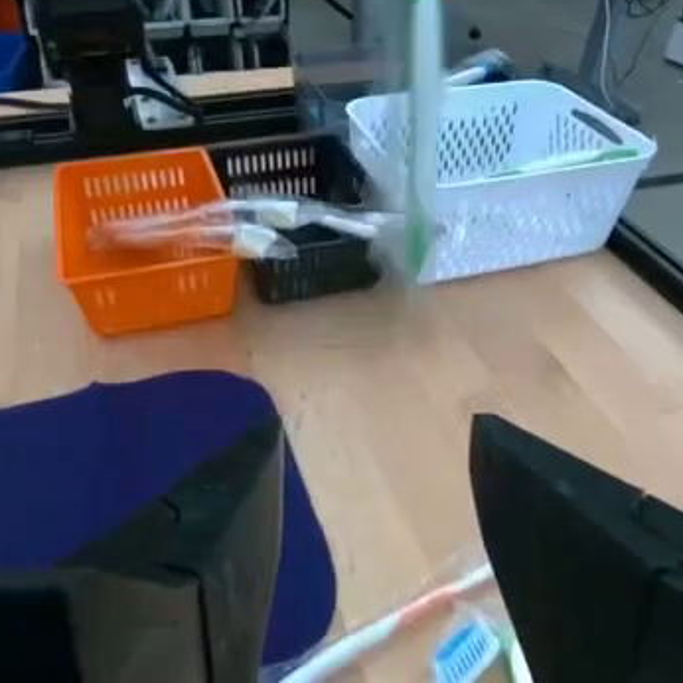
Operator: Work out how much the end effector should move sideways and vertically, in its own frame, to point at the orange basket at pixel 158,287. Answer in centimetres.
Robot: It's 10.5 centimetres left and 5.6 centimetres down in the gripper's frame.
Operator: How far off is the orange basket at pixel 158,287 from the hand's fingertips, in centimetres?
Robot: Looks like 30.1 centimetres.
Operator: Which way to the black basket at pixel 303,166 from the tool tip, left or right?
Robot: Left, judging by the image.
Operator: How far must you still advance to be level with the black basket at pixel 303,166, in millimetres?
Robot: The black basket at pixel 303,166: 445 millimetres.
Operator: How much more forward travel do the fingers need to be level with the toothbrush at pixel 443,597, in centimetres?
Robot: Approx. 13.0 centimetres.
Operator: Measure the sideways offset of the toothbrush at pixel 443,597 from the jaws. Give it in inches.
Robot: About 1.9 inches right, I think.
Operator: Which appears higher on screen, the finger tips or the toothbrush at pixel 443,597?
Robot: The finger tips are higher in the image.
